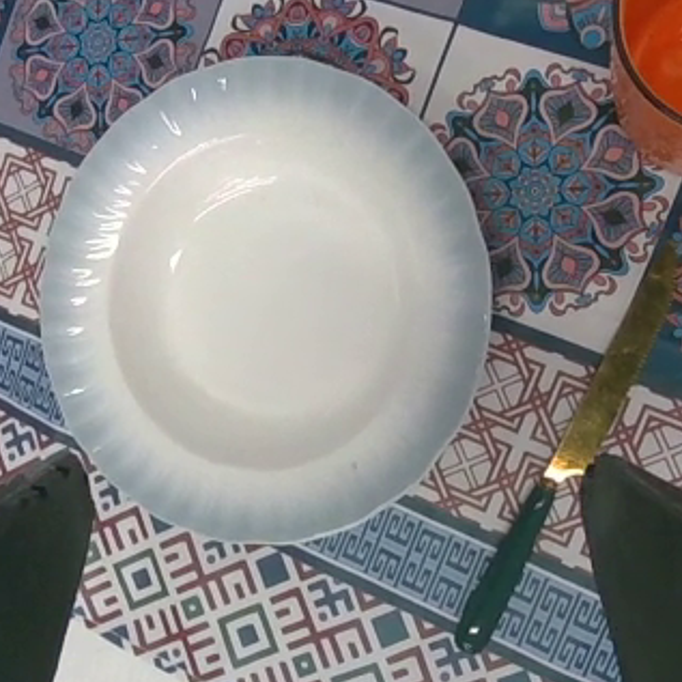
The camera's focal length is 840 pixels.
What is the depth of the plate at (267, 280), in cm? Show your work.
True size ~ 20.5 cm
Edge pixels: (265, 59), (265, 541)
Size in pixels = 541 - 59 = 482 px
Distance from the camera = focal length * true size / size in pixels = 840 * 20.5 / 482 = 35.7 cm
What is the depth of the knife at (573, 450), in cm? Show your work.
True size ~ 18.9 cm
Edge pixels: (464, 650), (675, 267)
Size in pixels = sqrt((675 - 464)**2 + (650 - 267)**2) = 437 px
Distance from the camera = focal length * true size / size in pixels = 840 * 18.9 / 437 = 36.3 cm
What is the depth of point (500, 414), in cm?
36.9
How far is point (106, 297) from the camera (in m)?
0.390
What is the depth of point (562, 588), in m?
0.363
